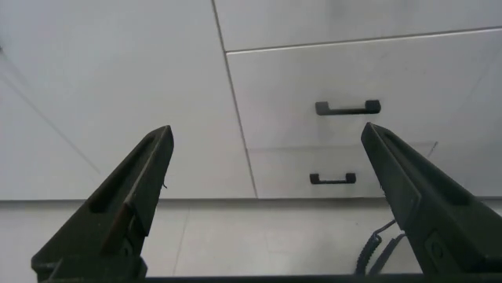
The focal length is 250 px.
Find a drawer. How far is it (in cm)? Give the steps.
Position in the image: (419, 73)
Opposite edges: (238, 105), (475, 84)
Size in the image = √((475 - 238)² + (105 - 84)²) = 238 px
Physical size ≈ 36.6 cm
Depth = focal length · physical size / size in the image = 250 · 36.6 / 238 = 38.4 cm
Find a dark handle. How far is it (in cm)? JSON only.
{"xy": [349, 180], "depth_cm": 57.2}
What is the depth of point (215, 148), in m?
0.498
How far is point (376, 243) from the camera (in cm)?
64.3
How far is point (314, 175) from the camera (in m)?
0.568
